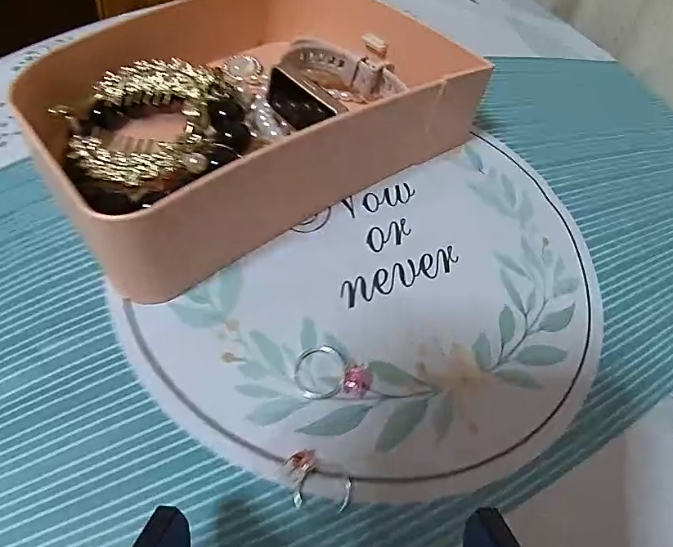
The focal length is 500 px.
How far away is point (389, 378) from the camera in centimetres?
16.3

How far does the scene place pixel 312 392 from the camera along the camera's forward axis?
0.515 feet

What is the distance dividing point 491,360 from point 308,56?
15.6 cm

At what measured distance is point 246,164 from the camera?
15.0 cm

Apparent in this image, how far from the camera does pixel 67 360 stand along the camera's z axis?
0.152m

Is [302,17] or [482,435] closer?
[482,435]

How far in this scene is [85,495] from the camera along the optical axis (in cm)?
12.7

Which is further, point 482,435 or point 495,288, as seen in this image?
point 495,288

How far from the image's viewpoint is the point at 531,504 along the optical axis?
14.3 centimetres

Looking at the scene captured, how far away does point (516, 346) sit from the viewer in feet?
0.585

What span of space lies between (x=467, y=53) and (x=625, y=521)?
202mm

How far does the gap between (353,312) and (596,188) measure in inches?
6.48

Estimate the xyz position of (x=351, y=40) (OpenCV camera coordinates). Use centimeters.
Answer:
(0.9, -13.1, 25.9)

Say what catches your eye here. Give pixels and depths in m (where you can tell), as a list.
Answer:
- ring (323,374)
- pink box (289,162): 0.164 m
- round mat (486,293): 0.191 m

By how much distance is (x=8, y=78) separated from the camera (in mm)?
251

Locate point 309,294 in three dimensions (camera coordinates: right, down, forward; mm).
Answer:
(-10, 7, 178)

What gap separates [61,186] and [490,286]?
0.517 feet

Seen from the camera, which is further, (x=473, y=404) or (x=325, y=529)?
(x=473, y=404)
